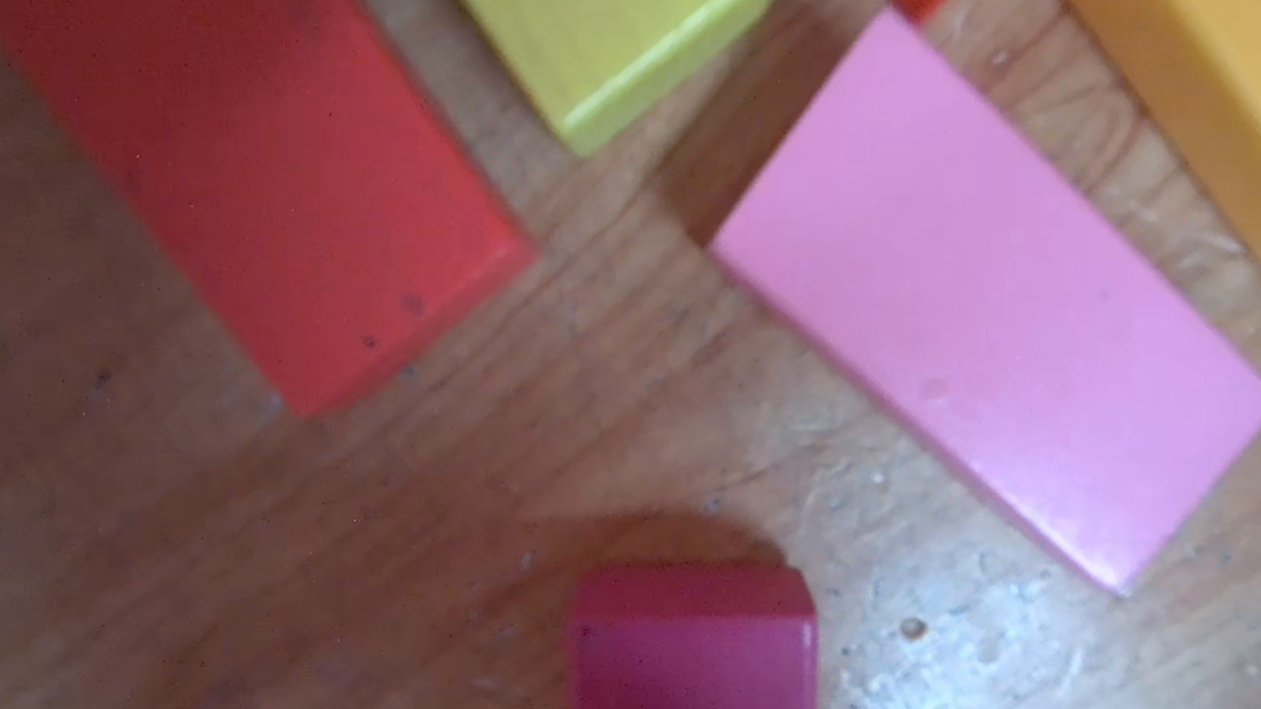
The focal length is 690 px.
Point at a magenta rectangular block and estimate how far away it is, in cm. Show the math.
Pixel: (909, 233)
Edge pixels: (795, 127), (1208, 491)
Apparent span = √((1208 - 795)² + (491 - 127)²) = 551 px
Actual span ≈ 5.6 cm
Depth = focal length × actual span / apparent span = 690 × 5.6 / 551 = 7.0 cm
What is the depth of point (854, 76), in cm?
6.4
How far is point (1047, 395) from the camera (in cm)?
7.1
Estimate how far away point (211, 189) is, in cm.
6.7
